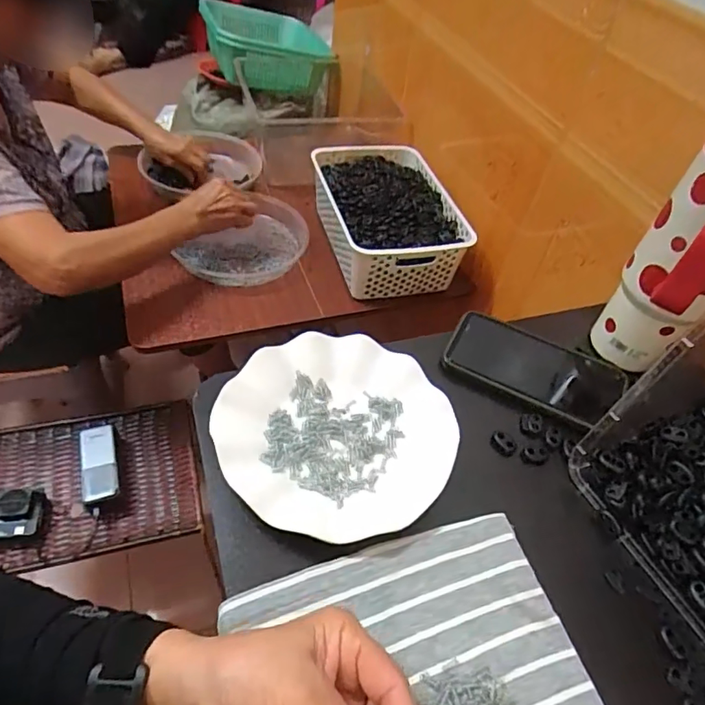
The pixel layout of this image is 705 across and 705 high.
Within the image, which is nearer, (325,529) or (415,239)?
(325,529)

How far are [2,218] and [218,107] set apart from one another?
89.0 centimetres

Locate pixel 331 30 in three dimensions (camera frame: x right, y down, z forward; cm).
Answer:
(-5.8, -88.3, 140.3)

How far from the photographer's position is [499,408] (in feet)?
1.521

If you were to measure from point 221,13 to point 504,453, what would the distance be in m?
1.663

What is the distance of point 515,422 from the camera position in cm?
45.5

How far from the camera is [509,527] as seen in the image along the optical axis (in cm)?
38.1

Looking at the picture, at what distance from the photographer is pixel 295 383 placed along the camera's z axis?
443 mm

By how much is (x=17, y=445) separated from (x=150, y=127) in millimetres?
618

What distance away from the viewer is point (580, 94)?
0.637 metres

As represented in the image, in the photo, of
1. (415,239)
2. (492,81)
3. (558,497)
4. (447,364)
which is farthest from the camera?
(492,81)

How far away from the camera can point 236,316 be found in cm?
80.1

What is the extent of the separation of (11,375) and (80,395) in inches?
4.94

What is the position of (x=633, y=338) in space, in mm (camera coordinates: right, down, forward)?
(267, -13, 487)

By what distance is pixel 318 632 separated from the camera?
10.66 inches

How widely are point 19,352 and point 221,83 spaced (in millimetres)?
873

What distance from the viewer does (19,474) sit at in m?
0.849

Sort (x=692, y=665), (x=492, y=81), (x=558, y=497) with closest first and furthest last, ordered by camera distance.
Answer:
1. (x=692, y=665)
2. (x=558, y=497)
3. (x=492, y=81)

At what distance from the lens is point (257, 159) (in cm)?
110.8

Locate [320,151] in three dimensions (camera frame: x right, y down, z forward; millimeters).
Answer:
(-59, -368, 939)

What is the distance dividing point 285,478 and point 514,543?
0.175 metres

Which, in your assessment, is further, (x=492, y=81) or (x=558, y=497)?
(x=492, y=81)

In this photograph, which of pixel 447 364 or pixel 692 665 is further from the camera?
pixel 447 364
